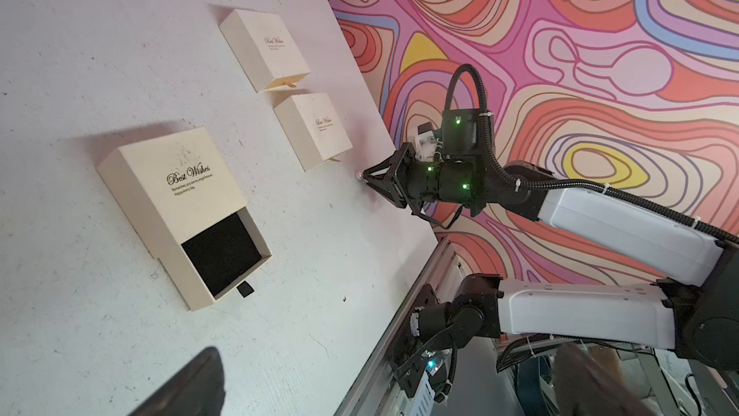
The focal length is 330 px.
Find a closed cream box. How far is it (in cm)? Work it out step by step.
Pixel: (313, 129)
Edges: (297, 95), (329, 159)
Apparent size = √((329 - 297)² + (159 - 95)²) = 72 px
Actual size ≈ 9.1 cm
Distance from the camera = focal length × actual size / apparent size = 330 × 9.1 / 72 = 41.7 cm
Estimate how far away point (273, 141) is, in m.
0.43
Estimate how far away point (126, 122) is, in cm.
28.2
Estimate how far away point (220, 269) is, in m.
0.28
